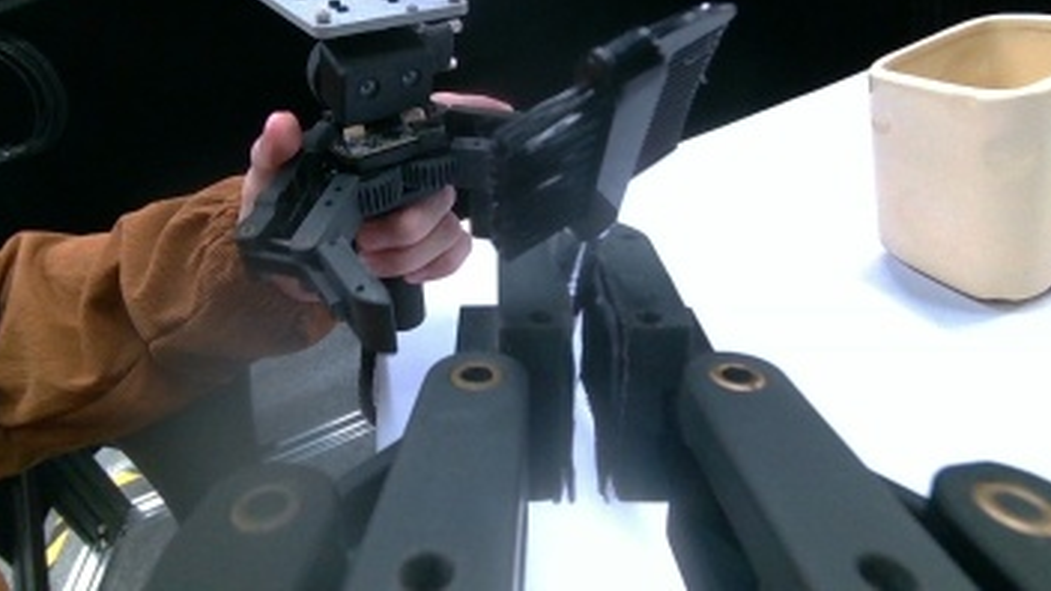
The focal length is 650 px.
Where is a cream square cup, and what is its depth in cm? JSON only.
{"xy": [1004, 114], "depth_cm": 25.6}
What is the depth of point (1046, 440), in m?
0.243
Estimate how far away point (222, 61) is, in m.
1.005
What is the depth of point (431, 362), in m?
0.407
